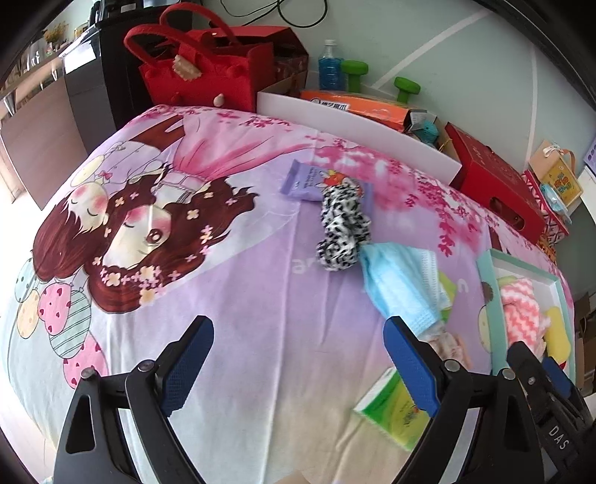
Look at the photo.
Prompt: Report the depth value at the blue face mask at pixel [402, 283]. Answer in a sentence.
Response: The blue face mask at pixel [402, 283] sits 0.155 meters from the camera.

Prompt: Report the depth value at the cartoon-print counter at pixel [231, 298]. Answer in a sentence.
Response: The cartoon-print counter at pixel [231, 298] sits 0.178 meters from the camera.

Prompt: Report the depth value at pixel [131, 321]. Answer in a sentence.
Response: Pixel [131, 321] sits 0.151 meters from the camera.

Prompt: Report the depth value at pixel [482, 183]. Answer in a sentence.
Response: Pixel [482, 183] sits 0.356 meters from the camera.

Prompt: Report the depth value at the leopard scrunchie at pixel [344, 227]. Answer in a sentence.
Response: The leopard scrunchie at pixel [344, 227] sits 0.172 meters from the camera.

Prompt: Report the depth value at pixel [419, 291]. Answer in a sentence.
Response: Pixel [419, 291] sits 0.147 meters from the camera.

